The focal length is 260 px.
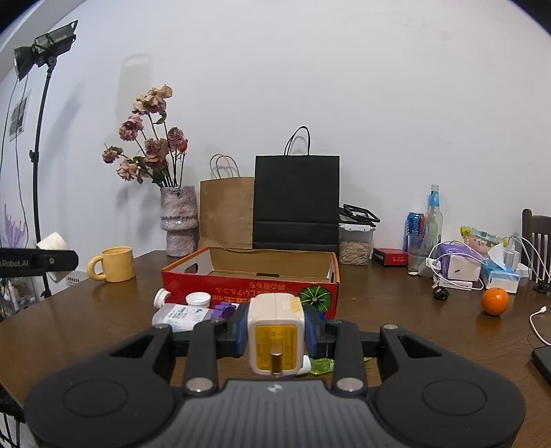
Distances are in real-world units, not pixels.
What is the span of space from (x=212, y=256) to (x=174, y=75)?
776mm

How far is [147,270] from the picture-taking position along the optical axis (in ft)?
2.227

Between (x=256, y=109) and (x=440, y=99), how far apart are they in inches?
26.77

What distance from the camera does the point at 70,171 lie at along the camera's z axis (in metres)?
0.985

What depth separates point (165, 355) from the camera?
0.076 m

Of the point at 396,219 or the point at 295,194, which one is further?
the point at 396,219

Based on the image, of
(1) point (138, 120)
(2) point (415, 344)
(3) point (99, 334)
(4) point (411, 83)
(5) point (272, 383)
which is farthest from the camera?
(4) point (411, 83)

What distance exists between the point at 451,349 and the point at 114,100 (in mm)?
1444

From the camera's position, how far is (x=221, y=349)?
0.092 metres

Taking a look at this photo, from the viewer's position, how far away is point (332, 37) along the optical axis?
0.688 m

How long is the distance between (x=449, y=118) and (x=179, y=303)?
1021mm

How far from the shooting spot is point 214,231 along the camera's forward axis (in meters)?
0.846

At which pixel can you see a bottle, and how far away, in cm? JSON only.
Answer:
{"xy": [181, 315], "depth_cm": 34.2}

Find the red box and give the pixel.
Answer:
(251,293)

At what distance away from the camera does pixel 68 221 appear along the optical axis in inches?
41.34

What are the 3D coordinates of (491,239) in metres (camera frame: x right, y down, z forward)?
(0.763, -0.032, 0.669)

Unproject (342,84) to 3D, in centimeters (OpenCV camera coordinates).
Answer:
(22.8, -56.4, 73.0)

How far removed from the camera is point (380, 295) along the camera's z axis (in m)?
0.522

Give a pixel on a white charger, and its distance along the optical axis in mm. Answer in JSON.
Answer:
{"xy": [276, 331], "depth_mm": 112}

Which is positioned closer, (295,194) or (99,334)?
(99,334)
